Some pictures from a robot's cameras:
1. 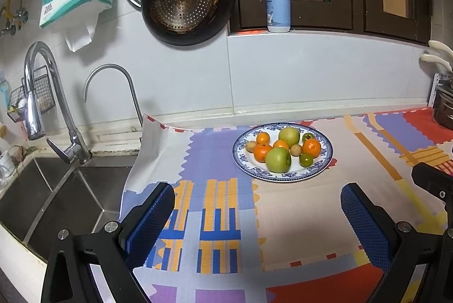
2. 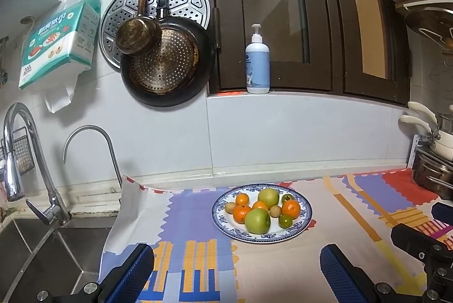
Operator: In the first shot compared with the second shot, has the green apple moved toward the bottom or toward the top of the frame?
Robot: toward the top
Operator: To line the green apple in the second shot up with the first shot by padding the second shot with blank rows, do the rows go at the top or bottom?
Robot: bottom
